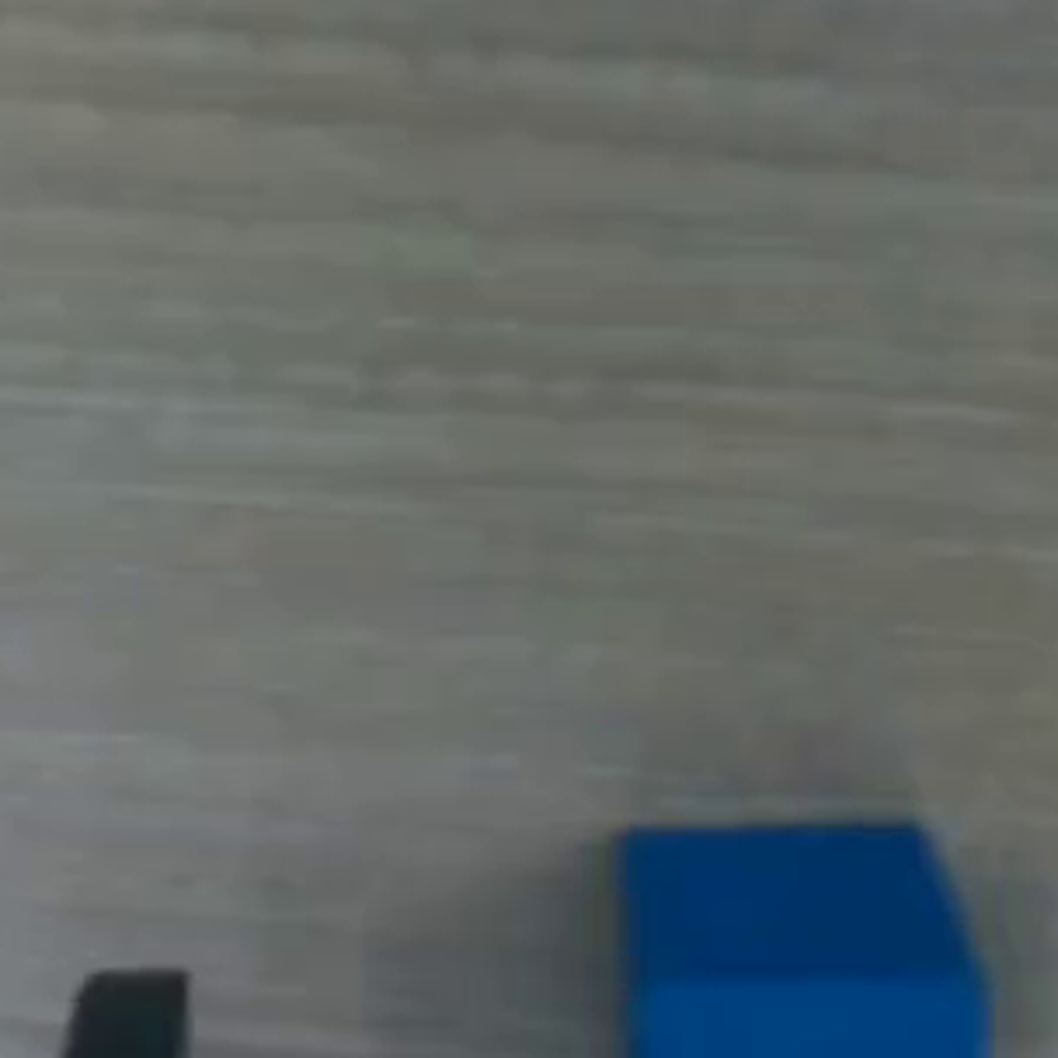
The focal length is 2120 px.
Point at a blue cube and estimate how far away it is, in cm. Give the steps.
Position in the image: (805, 976)
Edges: (628, 969), (979, 969)
Size in the image = 979 - 628 = 351 px
Real size: about 2.6 cm
Depth = focal length * real size / size in the image = 2120 * 2.6 / 351 = 15.7 cm
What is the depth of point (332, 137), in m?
0.172
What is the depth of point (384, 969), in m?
0.184
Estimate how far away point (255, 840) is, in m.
0.182
